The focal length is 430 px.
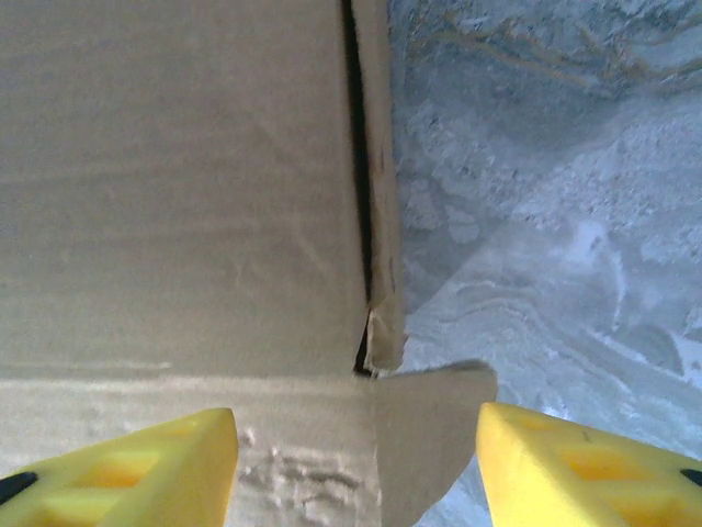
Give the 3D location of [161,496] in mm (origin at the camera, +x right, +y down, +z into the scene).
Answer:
(-27, 33, 61)

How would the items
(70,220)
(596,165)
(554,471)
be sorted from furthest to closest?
(70,220) > (596,165) > (554,471)

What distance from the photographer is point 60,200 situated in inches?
8.10

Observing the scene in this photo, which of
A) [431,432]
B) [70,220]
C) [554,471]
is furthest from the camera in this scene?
[70,220]

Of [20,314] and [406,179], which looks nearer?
[406,179]

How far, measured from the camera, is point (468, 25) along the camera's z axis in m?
0.158

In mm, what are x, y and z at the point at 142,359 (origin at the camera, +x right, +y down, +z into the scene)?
(-105, 48, 212)

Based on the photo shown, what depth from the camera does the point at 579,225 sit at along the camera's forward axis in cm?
16.2

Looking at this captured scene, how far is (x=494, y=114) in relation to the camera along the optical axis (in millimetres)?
161

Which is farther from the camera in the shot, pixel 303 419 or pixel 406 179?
pixel 303 419

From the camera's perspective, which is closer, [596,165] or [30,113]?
[596,165]

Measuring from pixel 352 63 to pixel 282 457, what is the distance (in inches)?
6.94

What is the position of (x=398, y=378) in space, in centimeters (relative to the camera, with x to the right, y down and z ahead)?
(2.0, 4.9, 18.4)

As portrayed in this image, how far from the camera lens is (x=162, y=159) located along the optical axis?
18.9 cm

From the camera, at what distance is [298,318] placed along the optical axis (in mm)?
187

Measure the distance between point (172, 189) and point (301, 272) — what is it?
7.0cm

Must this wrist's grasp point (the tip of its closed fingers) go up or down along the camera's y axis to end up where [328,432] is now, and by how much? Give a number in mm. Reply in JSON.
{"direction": "down", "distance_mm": 41}

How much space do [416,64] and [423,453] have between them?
0.531 feet

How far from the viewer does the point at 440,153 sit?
16.8 centimetres

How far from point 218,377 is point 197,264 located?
0.180ft

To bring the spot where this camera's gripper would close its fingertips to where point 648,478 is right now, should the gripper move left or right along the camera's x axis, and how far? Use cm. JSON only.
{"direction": "right", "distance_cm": 4.1}

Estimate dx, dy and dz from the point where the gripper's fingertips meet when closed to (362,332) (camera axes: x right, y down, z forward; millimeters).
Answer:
(3, -6, 89)

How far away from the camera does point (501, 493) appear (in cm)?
8.1

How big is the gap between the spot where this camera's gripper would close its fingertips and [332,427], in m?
0.108

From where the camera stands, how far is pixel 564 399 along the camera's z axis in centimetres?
17.5

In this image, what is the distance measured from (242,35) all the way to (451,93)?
0.288 feet

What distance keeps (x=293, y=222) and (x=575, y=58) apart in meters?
0.122
